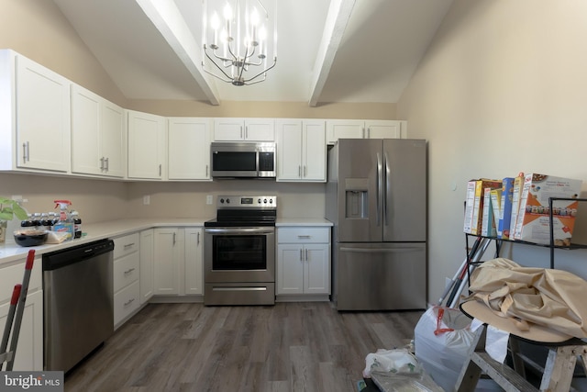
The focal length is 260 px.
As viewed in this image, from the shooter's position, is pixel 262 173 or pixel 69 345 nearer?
pixel 69 345

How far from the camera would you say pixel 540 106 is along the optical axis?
63.7 inches

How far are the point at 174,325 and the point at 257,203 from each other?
163 cm

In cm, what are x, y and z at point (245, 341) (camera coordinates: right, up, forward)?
(-41, -122, 223)

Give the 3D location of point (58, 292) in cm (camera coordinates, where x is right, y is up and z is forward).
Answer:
(-147, -60, 165)

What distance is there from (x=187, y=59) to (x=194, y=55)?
0.52ft

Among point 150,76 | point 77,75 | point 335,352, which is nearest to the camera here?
point 335,352

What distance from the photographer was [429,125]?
2842mm

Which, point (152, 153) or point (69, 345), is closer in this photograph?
point (69, 345)

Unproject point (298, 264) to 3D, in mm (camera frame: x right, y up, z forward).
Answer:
(57, -775, 2980)

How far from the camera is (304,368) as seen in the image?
188cm

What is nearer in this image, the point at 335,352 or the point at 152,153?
the point at 335,352

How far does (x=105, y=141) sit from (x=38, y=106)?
76 centimetres

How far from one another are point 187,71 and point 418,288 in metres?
3.56

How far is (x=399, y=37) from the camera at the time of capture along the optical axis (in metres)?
2.80

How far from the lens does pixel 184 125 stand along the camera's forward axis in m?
3.26

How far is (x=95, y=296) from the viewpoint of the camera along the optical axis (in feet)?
6.41

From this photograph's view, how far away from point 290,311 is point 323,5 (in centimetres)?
303

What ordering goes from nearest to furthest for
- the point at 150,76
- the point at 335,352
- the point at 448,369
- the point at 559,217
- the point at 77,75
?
the point at 559,217 → the point at 448,369 → the point at 335,352 → the point at 77,75 → the point at 150,76

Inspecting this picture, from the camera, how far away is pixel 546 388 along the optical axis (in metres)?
0.99

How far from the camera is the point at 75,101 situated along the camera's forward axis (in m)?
2.16

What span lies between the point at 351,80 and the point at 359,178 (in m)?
1.39

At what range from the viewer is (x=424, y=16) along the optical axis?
2598mm
